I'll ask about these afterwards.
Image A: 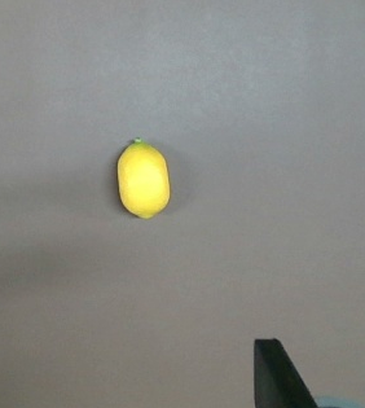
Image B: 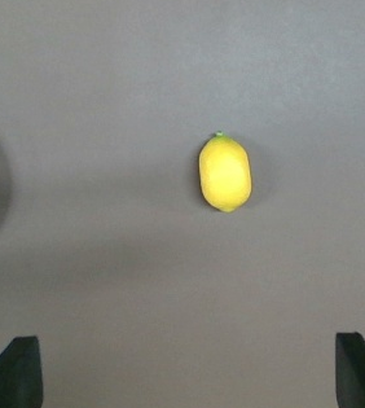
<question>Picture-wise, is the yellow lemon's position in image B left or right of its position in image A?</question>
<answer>right</answer>
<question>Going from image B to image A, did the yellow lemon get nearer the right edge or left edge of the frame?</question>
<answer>left edge</answer>
